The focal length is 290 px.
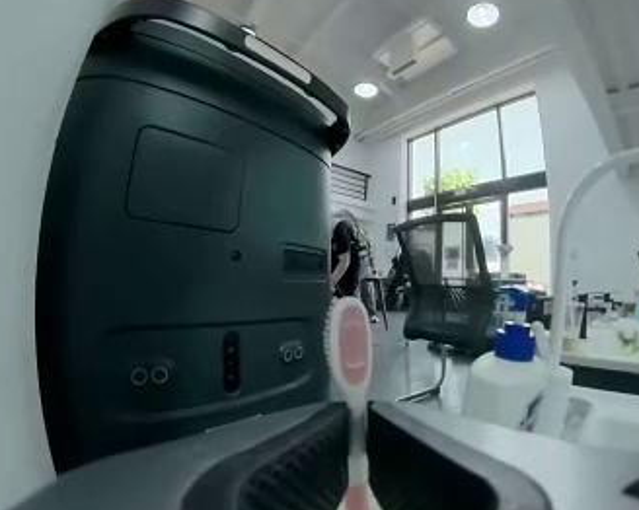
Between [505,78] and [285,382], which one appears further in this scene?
[505,78]

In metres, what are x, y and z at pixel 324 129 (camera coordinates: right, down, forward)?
(0.007, -0.259, 0.578)

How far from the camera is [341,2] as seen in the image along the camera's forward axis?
12.980 ft

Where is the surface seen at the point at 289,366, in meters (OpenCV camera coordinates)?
(-0.054, 0.195, 0.495)

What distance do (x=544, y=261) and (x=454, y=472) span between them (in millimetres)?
5219

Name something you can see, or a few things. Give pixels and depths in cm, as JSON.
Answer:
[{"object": "cabinet", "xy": [195, 281], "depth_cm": 38.9}, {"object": "soap bottle", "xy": [511, 374], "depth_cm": 17.9}, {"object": "pink toothbrush", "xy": [351, 341], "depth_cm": 10.3}]

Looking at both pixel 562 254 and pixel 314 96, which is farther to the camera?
pixel 314 96

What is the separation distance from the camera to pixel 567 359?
65.2 cm

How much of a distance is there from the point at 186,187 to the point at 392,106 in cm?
670.8

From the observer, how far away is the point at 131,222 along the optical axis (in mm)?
336

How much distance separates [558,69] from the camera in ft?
11.066

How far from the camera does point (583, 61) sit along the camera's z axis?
4.638ft

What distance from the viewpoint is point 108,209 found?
319mm

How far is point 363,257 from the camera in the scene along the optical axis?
2711 millimetres

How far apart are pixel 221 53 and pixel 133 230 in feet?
0.929

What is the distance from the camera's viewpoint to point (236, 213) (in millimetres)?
434

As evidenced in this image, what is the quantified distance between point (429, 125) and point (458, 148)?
2.870ft
